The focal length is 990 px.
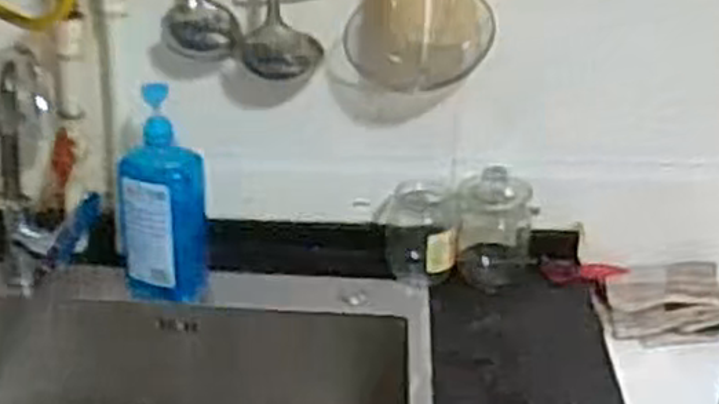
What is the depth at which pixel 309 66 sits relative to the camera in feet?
3.809

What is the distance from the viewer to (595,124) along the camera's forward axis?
1.270 meters

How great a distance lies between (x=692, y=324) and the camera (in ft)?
4.137

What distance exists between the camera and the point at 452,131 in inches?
48.77

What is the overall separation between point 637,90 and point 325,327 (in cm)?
49.3

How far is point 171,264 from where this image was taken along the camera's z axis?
3.784 feet

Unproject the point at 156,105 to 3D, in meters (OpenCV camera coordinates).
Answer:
(-0.234, -0.111, 1.113)

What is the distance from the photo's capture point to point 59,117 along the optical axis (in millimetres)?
1191

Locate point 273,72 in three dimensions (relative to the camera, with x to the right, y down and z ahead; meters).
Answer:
(-0.103, -0.153, 1.159)

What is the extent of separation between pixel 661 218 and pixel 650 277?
83mm

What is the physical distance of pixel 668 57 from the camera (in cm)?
122.8

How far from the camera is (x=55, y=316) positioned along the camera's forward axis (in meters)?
1.263

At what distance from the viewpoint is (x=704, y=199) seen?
1301 millimetres

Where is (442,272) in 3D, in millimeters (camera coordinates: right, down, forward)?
(99, 85, 1242)

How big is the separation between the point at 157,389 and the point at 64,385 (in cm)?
12.4
